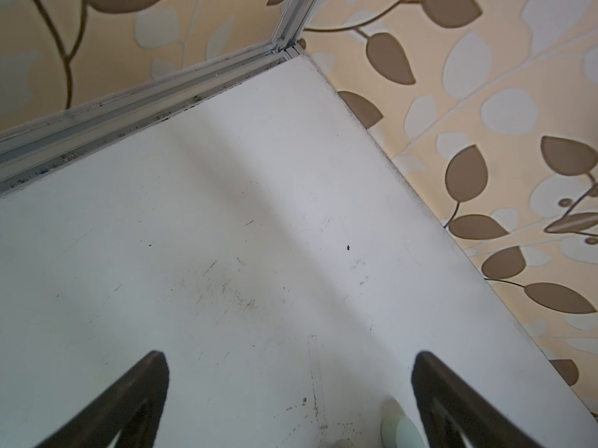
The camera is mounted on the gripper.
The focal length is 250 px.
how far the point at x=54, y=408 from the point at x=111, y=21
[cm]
Looks like 30.4 centimeters.
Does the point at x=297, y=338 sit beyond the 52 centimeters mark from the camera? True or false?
false
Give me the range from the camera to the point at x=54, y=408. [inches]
Estimated at 6.5 inches.
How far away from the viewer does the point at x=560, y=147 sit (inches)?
Somewhere near 16.3 inches.
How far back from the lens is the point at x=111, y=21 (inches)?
Maybe 9.1 inches.
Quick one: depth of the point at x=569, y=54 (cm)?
Its depth is about 35.5 centimeters.
